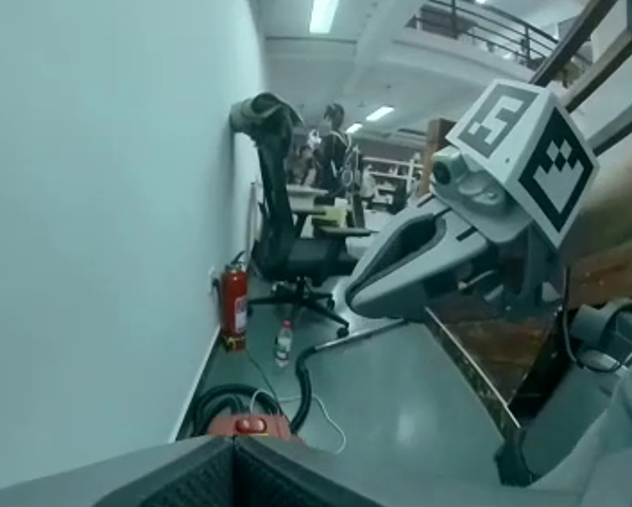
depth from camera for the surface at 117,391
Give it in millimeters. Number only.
405
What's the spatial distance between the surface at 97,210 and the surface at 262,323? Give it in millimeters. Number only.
1314
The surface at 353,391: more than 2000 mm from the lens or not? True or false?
false
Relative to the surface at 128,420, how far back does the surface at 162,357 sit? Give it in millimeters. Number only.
200
